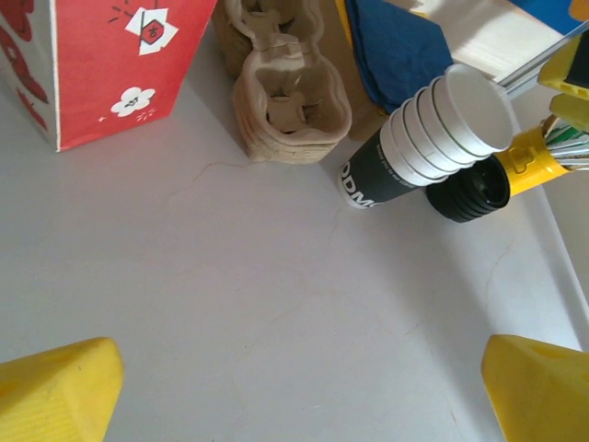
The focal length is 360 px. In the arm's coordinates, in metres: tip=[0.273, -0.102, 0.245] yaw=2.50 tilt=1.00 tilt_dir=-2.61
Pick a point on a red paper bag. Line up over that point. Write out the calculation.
Red paper bag: pixel (95, 69)
Spot straight below the gripper: (147, 378)
Gap right in the picture ≈ -0.078 m
Gap up in the picture ≈ 0.180 m
Picture right, in the arm's axes = (cos(yaw), sin(yaw)) = (cos(2.50), sin(2.50)) = (-0.801, 0.598)
Picture up, in the arm's axes = (-sin(yaw), cos(yaw)) = (-0.598, -0.801)
Move = gap right × picture right + gap up × picture up = -0.078 × (-0.801, 0.598) + 0.180 × (-0.598, -0.801) = (-0.045, -0.191) m
Goal = tip + move = (0.273, -0.102) + (-0.045, -0.191) = (0.228, -0.293) m
Length of the move = √((-0.045)² + (-0.191)²) = 0.196 m
Lined up already (within 0.02 m)? 0.196 ≥ 0.02, so no
